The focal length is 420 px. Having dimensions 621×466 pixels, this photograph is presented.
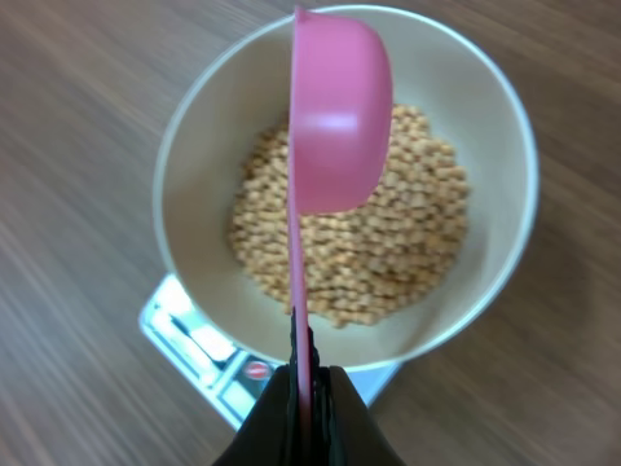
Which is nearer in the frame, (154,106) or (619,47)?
(619,47)

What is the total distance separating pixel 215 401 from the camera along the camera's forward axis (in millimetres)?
265

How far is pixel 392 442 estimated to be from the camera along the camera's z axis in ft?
0.815

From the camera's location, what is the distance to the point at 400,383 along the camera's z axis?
25.4 centimetres

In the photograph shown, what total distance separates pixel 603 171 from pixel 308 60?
0.229m

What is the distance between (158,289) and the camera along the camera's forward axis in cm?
30.7

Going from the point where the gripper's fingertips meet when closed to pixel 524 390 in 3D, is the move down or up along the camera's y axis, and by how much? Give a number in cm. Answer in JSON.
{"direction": "down", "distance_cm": 5.5}

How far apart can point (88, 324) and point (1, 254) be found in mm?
110

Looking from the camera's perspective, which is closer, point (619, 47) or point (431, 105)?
point (431, 105)

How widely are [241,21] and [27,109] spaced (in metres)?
0.212

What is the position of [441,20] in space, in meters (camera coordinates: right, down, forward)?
(0.094, -0.152, 0.298)

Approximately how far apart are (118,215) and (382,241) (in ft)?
0.717

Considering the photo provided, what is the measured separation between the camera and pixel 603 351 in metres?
0.233

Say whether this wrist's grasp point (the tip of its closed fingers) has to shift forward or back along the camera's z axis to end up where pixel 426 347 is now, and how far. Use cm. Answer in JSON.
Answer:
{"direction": "forward", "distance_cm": 6.5}

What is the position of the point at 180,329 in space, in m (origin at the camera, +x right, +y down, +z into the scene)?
(-0.086, 0.064, 0.278)

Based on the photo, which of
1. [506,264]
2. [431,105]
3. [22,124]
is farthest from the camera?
[22,124]

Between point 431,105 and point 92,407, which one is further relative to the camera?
point 92,407

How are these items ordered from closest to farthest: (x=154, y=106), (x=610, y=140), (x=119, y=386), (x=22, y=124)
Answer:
(x=610, y=140) < (x=119, y=386) < (x=154, y=106) < (x=22, y=124)

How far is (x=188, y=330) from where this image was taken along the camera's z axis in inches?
10.89

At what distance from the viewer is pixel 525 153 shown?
165mm

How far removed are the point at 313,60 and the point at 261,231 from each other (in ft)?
0.450

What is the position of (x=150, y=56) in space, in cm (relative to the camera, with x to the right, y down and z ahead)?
(-13.6, -15.0, 35.5)

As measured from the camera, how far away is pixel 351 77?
0.352ft

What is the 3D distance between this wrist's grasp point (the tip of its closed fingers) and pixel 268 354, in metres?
0.084

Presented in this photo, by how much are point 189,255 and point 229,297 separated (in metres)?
0.028

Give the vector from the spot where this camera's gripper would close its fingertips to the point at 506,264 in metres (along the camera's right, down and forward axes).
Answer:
(0.075, -0.023, 0.065)

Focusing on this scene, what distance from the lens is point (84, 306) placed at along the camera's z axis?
1.048 feet
